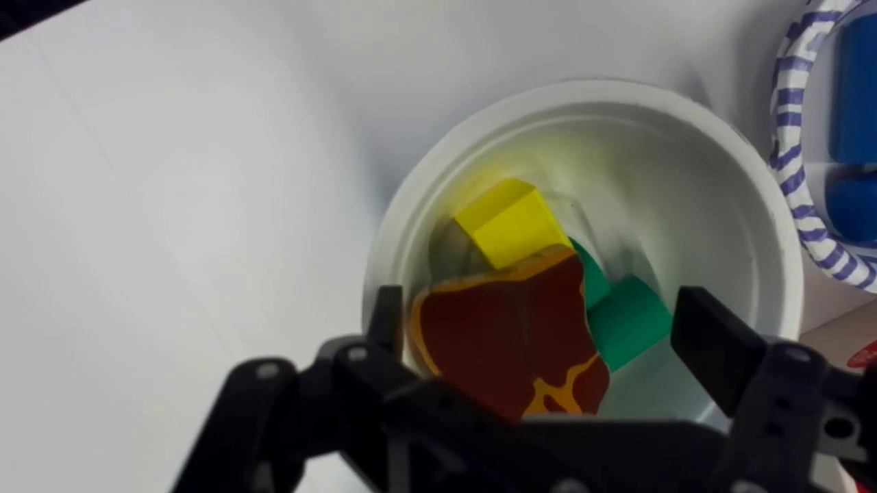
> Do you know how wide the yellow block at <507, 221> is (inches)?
1.2 inches
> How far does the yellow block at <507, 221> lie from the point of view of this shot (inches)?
7.6 inches
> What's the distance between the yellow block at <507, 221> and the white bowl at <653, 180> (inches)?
2.4 inches
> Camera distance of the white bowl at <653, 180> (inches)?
7.8 inches
